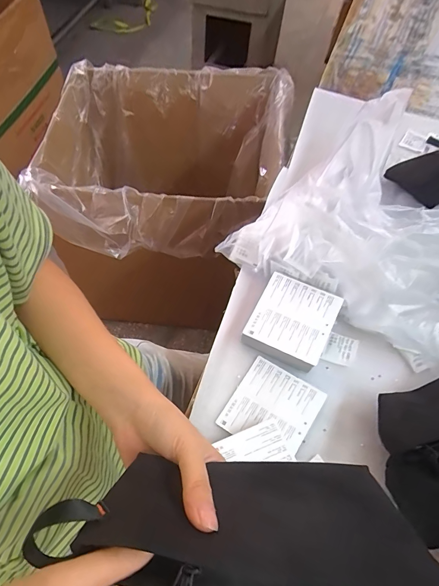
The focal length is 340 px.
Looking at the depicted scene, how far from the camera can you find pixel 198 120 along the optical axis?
3.776 feet

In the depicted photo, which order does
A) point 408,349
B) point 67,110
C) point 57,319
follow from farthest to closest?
point 67,110
point 408,349
point 57,319

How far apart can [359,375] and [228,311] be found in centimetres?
17.7

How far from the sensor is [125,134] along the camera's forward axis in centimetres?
119.2

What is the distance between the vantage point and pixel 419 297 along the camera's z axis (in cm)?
38.7

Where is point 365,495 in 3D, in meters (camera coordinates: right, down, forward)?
(0.086, 0.122, 0.196)

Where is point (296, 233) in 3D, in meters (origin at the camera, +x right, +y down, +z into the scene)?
(0.086, -0.062, 0.436)

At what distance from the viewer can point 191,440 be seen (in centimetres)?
21.6

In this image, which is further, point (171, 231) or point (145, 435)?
point (171, 231)

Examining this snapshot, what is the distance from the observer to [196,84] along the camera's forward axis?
1.101 metres

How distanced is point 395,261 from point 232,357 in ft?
0.644

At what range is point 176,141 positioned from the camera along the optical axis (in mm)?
1197

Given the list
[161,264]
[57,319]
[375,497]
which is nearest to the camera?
[375,497]

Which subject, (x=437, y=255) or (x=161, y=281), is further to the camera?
(x=161, y=281)

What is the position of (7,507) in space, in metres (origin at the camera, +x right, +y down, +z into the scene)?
(-0.171, 0.173, 0.224)

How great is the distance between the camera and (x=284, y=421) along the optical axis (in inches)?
14.68

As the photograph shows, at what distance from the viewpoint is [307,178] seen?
55.9 centimetres

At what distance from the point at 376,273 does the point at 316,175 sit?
9.22 inches

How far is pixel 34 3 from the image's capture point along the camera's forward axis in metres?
1.350

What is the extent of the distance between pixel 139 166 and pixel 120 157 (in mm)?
67

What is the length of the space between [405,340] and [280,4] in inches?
83.56

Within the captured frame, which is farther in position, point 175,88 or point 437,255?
point 175,88

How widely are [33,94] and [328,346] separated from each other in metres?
1.661
